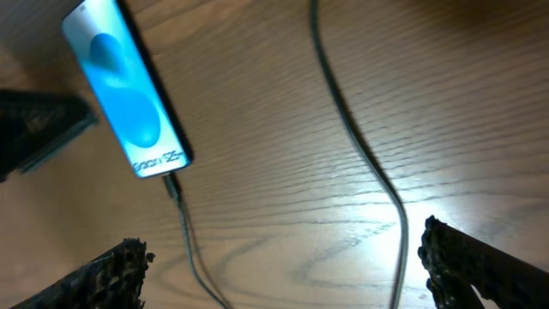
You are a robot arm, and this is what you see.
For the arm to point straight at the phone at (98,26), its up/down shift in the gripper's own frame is 7.2 cm up.
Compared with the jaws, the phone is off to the left.
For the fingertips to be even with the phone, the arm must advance 17.6 cm.
